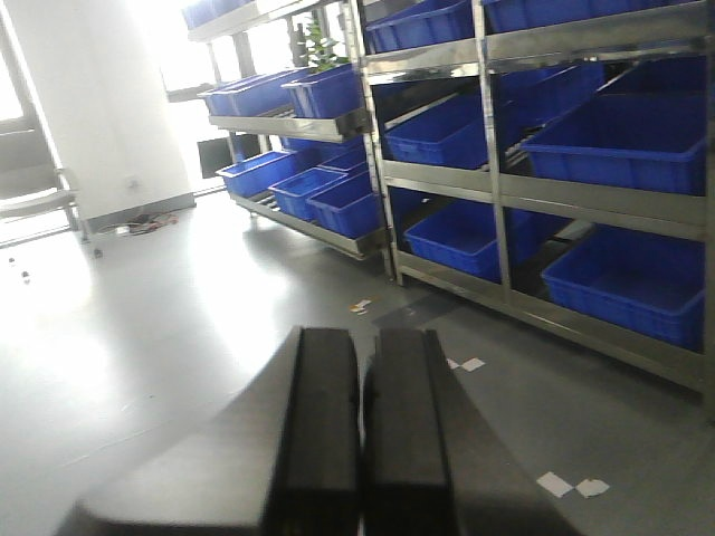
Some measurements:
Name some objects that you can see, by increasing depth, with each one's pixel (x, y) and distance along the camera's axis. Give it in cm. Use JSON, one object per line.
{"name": "metal shelving rack", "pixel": [686, 28], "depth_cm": 113.5}
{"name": "blue plastic bin", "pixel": [655, 143], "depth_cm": 160.5}
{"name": "blue plastic bin", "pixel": [651, 285], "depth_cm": 170.7}
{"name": "blue plastic bin", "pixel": [425, 22], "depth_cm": 175.0}
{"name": "blue plastic bin", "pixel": [673, 75], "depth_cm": 175.3}
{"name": "blue plastic bin", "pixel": [550, 94], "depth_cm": 206.5}
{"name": "blue plastic bin", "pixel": [451, 133], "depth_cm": 217.7}
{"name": "blue plastic bin", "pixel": [461, 236], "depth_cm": 232.0}
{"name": "blue plastic bin", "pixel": [333, 93], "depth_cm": 236.6}
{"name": "blue plastic bin", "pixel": [350, 208], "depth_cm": 245.2}
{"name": "blue plastic bin", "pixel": [293, 194], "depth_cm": 292.1}
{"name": "blue plastic bin", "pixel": [249, 178], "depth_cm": 371.6}

